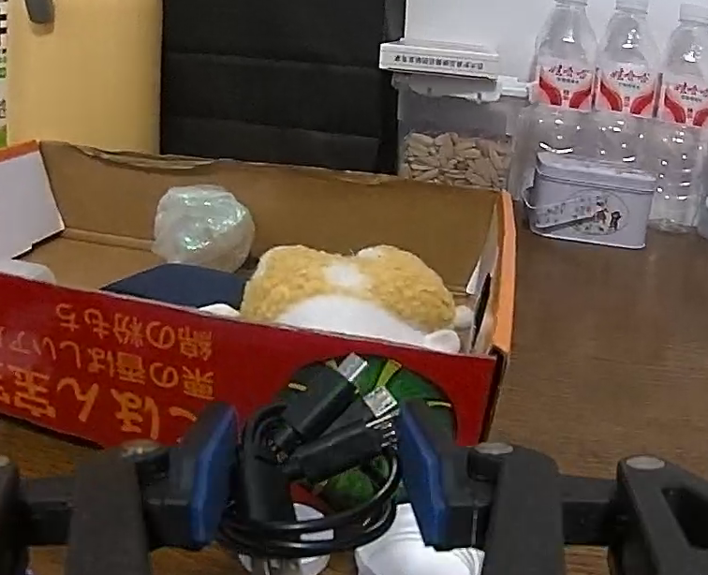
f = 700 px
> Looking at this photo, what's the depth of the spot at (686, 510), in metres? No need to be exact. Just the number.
0.08
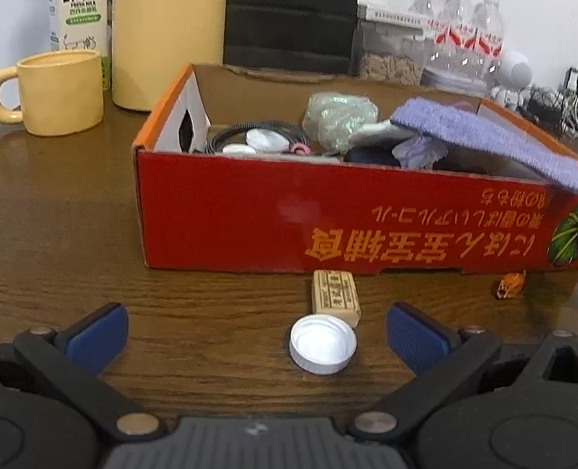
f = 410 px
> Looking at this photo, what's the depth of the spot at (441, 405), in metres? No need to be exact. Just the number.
0.07
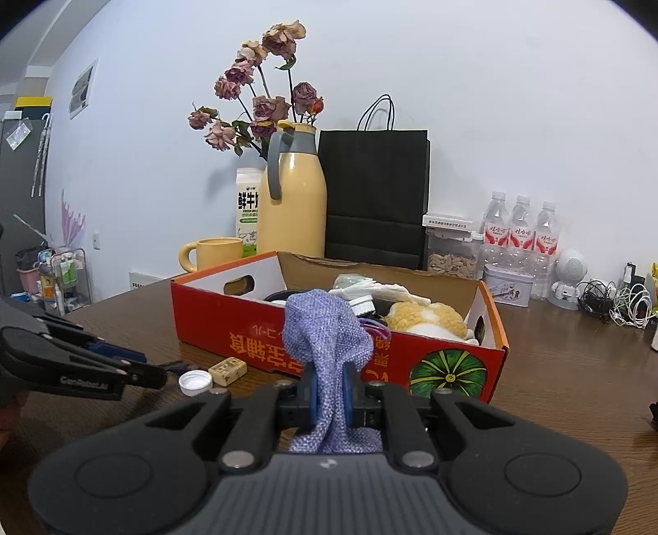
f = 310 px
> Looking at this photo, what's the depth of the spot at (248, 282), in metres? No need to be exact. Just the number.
0.42
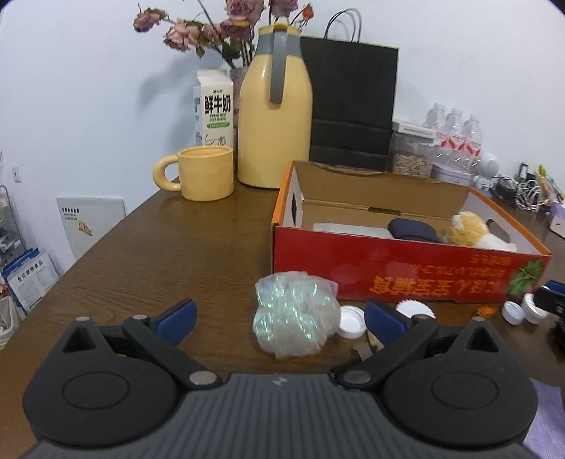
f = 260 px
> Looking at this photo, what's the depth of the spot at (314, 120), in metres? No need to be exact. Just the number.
0.55
